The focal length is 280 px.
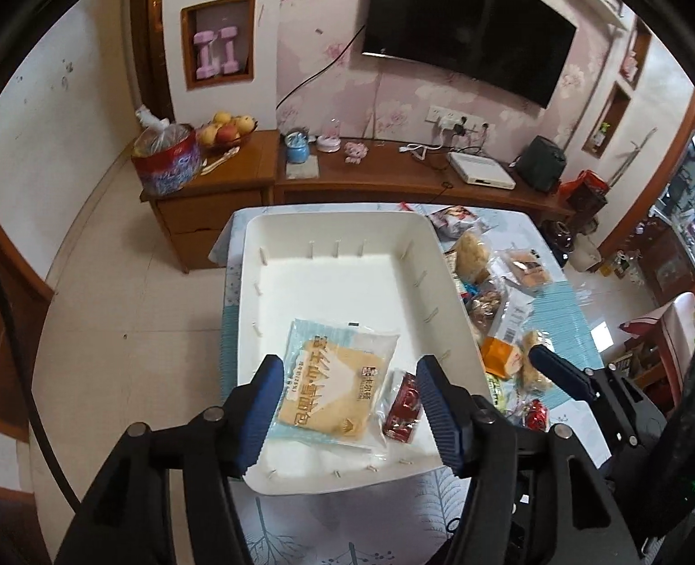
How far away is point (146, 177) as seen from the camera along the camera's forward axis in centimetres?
66.3

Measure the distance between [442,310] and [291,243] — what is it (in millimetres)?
223

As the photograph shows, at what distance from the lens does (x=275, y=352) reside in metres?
0.33

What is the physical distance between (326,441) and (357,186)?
3.120ft

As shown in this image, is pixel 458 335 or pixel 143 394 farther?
pixel 143 394

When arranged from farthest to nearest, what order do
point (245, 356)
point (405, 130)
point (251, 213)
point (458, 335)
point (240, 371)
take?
point (405, 130)
point (251, 213)
point (458, 335)
point (245, 356)
point (240, 371)

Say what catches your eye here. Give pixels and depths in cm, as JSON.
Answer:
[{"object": "white bin", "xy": [339, 274], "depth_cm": 40.5}, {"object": "tabletop", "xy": [570, 310], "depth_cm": 42.5}, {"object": "bread packet", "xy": [337, 387], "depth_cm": 28.5}]

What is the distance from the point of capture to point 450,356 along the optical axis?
12.28 inches

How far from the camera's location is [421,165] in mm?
1170

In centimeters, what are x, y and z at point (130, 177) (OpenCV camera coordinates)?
(-164.1, -81.5, 151.5)

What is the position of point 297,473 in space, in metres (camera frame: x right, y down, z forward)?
(-0.055, 0.208, 0.247)

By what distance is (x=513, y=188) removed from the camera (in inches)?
47.02

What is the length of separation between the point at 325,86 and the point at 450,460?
1.32 m

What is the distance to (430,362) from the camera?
11.1 centimetres

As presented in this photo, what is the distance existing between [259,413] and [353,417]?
0.680 feet

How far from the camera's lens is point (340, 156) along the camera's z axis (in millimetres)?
1129

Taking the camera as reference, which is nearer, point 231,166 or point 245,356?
point 245,356

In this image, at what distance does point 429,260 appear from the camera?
366 millimetres
